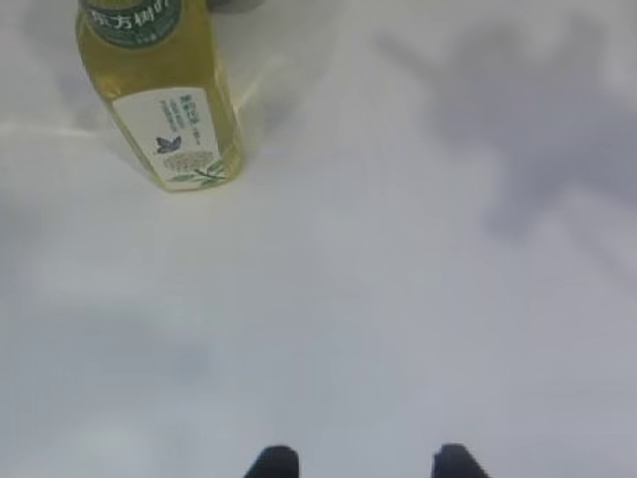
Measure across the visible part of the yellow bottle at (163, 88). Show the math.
Real size ≈ 5.8 cm
Opposite edges: (106, 104), (222, 72)
Size in the image = √((222 - 106)² + (104 - 72)²) = 120 px
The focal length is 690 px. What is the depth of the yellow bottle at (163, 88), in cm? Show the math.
Distance = focal length × real size / size in the image = 690 × 5.8 / 120 = 33.4 cm
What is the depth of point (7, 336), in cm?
41.9
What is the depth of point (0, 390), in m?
0.41
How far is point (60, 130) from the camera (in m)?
0.45
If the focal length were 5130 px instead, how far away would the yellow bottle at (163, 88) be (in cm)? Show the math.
Distance = focal length × real size / size in the image = 5130 × 5.8 / 120 = 247.9 cm
